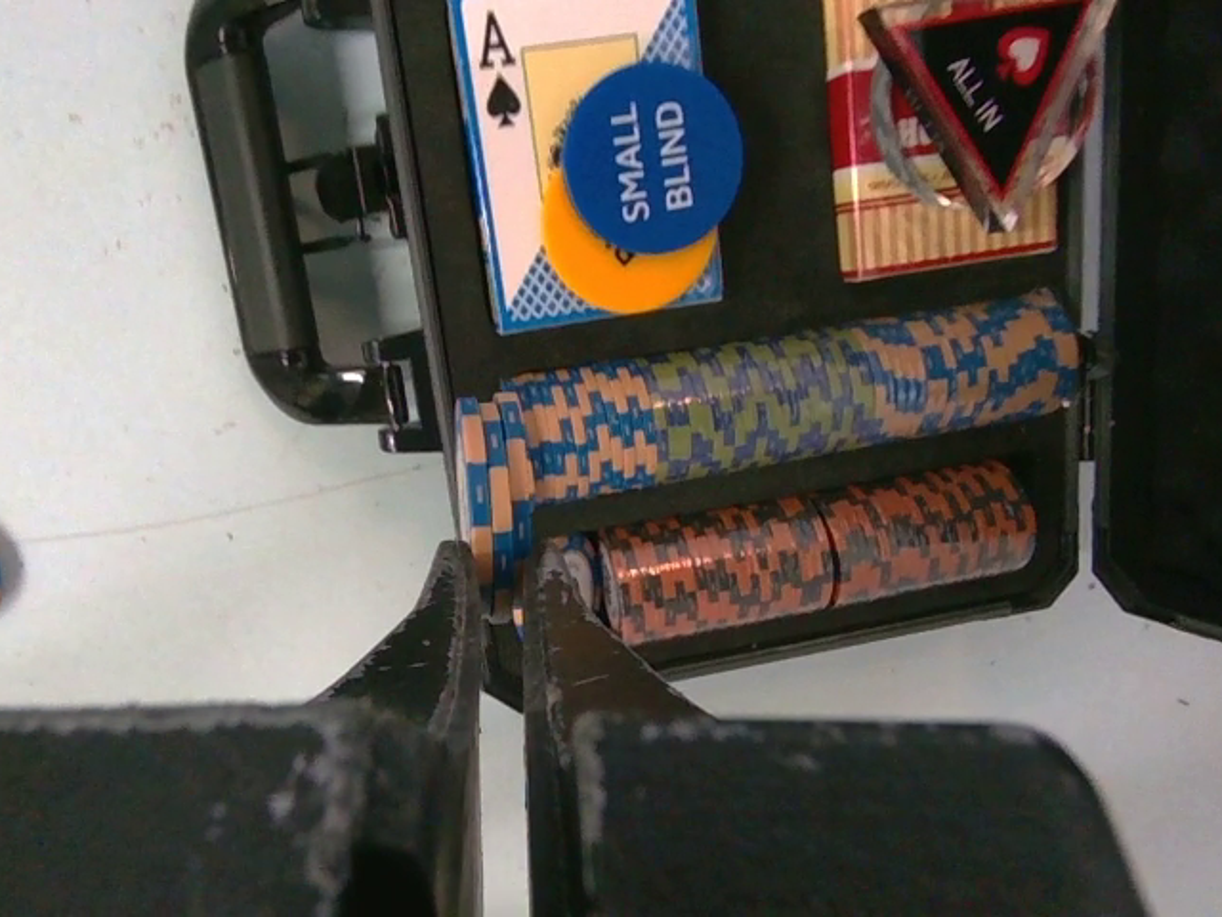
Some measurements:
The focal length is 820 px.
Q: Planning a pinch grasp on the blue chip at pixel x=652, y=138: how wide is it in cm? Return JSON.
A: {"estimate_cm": 4.8}
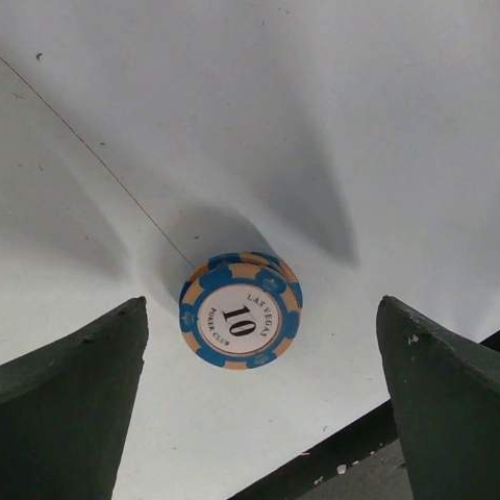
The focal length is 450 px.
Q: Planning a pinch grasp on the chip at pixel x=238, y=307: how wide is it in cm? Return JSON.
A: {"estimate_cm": 4.0}
